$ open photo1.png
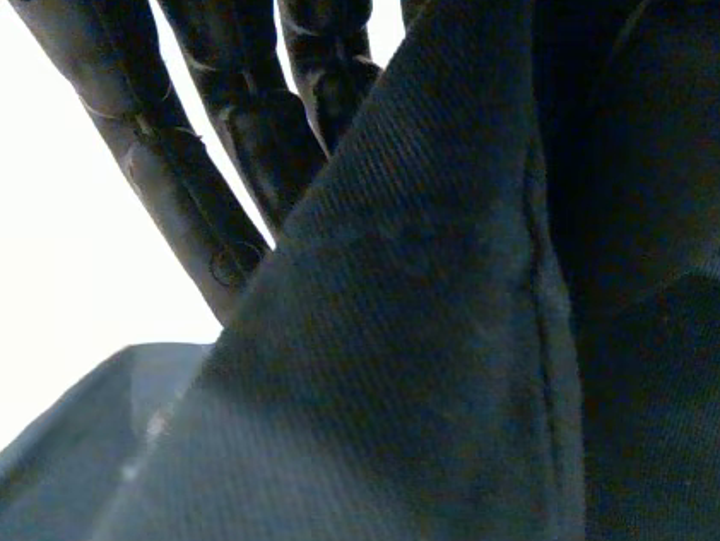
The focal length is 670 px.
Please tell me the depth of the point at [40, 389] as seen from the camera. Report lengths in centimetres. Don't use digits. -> Sixty-two centimetres
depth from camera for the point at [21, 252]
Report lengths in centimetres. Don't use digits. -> Sixty-two centimetres
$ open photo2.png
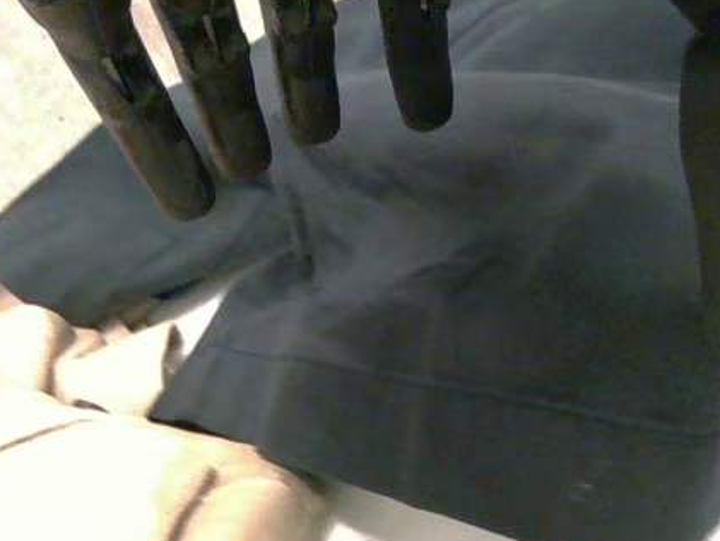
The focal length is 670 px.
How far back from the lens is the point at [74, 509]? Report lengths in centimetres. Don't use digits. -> Twenty-two centimetres
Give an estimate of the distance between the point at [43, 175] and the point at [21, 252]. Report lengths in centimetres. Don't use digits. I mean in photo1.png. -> Seven centimetres
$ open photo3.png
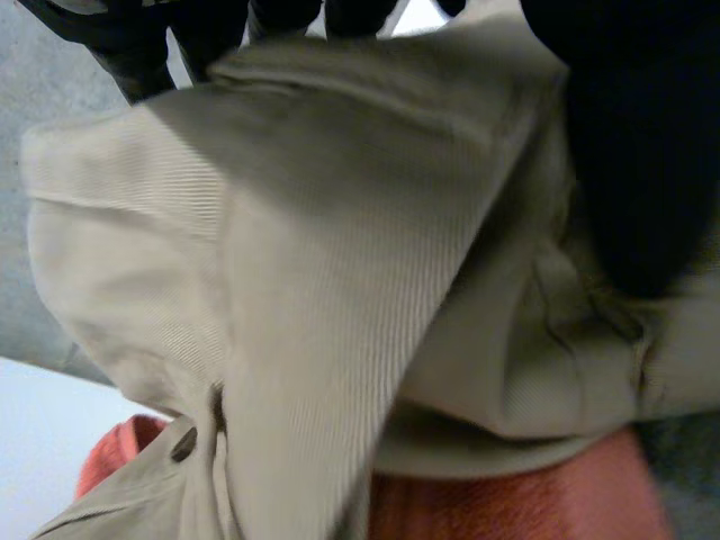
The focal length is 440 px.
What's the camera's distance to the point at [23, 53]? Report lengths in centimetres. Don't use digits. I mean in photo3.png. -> Thirty-seven centimetres
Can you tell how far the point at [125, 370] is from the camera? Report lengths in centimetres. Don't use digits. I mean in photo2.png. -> Thirty-two centimetres
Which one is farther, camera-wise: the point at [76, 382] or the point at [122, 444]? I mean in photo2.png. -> The point at [76, 382]
